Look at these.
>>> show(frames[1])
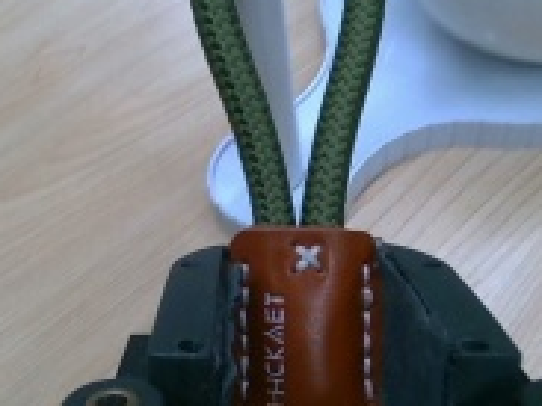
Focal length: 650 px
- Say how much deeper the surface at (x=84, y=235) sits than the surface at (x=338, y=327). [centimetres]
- 17.2 cm
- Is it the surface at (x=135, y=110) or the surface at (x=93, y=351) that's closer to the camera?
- the surface at (x=93, y=351)
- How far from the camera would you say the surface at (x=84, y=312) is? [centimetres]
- 24.6 cm
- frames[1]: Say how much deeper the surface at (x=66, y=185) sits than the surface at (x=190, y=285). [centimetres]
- 19.6 cm
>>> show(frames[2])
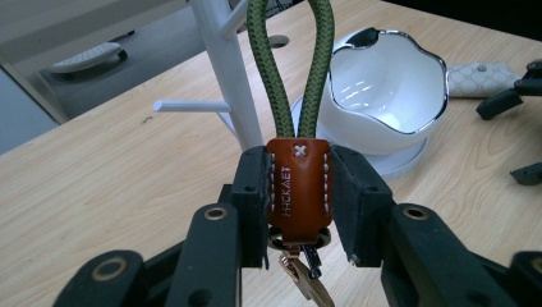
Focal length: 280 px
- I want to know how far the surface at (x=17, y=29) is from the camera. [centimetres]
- 107.5 cm
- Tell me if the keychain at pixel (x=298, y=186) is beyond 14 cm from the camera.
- no
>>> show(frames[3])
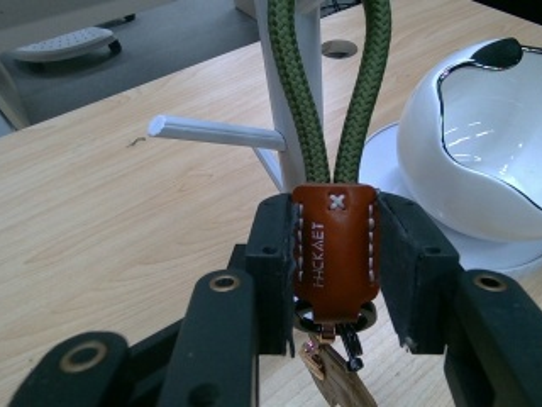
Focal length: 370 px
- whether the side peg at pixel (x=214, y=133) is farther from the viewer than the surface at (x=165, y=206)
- no
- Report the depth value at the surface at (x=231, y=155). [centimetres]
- 34.8 cm
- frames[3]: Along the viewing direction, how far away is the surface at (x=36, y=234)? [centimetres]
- 30.7 cm
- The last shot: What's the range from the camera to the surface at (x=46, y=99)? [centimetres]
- 162.1 cm
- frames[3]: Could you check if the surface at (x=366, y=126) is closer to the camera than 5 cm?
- no
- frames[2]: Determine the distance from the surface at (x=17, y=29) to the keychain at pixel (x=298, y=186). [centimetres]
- 148.3 cm
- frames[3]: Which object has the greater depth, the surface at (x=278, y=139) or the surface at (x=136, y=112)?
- the surface at (x=136, y=112)
